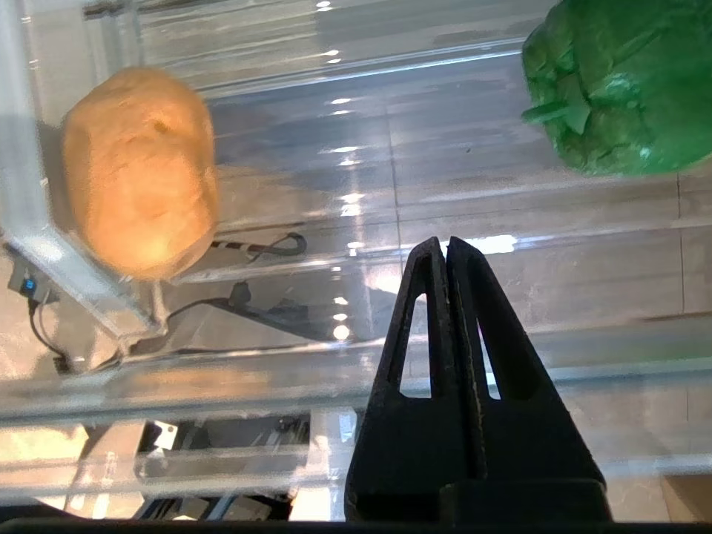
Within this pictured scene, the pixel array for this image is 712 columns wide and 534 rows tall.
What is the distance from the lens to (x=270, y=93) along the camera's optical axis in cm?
28.3

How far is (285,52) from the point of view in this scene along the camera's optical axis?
280 millimetres

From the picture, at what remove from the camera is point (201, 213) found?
0.737 ft

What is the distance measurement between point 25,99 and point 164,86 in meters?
0.067

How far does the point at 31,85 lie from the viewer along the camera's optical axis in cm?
22.9

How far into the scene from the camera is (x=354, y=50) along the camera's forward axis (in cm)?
27.1

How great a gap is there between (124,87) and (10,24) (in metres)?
0.071

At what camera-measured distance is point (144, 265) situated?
22.1 centimetres

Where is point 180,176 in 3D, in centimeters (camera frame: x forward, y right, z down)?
(21.3, -7.4, -3.9)

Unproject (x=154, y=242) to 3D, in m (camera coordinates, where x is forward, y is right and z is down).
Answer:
(0.217, -0.086, -0.010)

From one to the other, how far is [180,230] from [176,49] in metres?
0.135

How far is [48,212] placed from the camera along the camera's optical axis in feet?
0.733

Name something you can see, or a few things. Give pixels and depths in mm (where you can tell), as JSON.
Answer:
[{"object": "pepper", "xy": [651, 82]}, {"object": "potato", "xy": [139, 170], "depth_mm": 207}]

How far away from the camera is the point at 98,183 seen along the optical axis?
0.205 meters
